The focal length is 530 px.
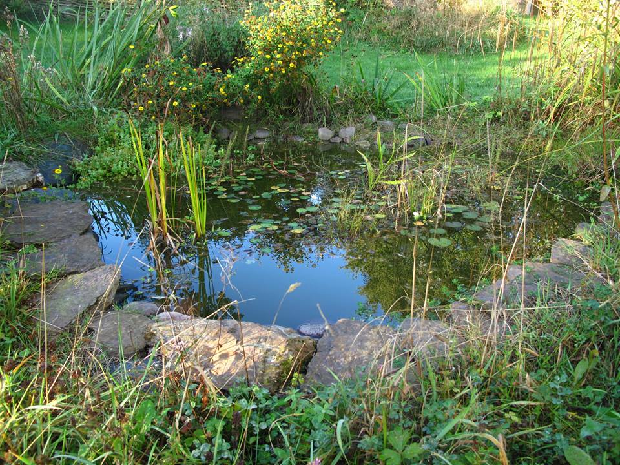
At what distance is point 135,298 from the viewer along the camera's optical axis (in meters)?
3.04

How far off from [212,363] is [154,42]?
16.4 ft

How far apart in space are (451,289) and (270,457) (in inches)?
67.8

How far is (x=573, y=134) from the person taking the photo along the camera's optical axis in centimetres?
468

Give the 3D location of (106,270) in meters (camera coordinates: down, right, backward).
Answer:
(0.21, -1.08, -2.85)

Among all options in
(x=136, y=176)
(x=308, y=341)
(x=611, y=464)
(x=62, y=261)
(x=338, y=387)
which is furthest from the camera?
(x=136, y=176)

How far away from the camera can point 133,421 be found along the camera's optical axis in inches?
68.6

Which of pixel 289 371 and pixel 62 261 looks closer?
pixel 289 371

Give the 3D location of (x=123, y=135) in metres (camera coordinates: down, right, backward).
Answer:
(-0.91, -1.75, -5.00)

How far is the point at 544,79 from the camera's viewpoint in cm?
533

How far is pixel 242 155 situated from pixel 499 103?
110 inches

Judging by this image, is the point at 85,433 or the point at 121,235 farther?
the point at 121,235

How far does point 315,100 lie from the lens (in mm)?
6164

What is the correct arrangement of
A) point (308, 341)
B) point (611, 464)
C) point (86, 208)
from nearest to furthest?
1. point (611, 464)
2. point (308, 341)
3. point (86, 208)

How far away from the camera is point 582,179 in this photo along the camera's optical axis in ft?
14.8

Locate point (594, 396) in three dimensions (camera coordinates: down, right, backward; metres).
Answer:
(0.58, 1.00, -1.88)

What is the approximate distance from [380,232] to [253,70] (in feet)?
8.99

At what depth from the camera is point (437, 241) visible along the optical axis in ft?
11.9

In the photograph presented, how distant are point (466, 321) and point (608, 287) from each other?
63 cm

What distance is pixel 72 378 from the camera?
6.15 ft

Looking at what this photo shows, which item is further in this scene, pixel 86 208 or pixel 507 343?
pixel 86 208

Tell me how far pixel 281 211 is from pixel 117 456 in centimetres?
275

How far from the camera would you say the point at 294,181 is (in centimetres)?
482
